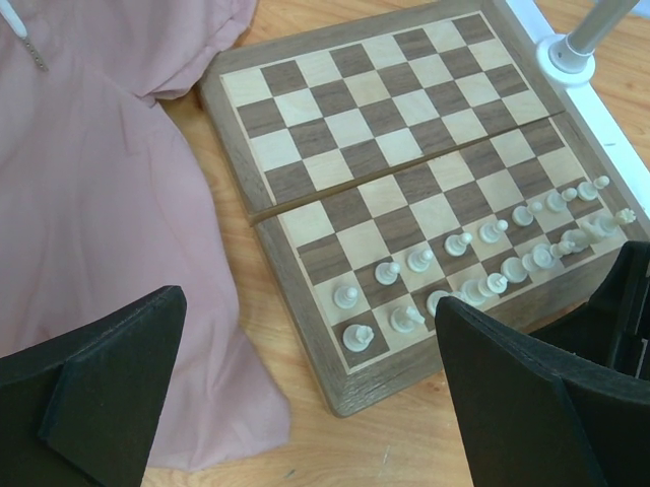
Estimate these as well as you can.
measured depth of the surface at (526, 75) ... 0.392 m
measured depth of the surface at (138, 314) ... 0.114 m
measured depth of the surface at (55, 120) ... 0.232 m
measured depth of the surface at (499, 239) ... 0.334 m
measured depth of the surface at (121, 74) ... 0.278 m
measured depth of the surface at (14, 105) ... 0.205 m
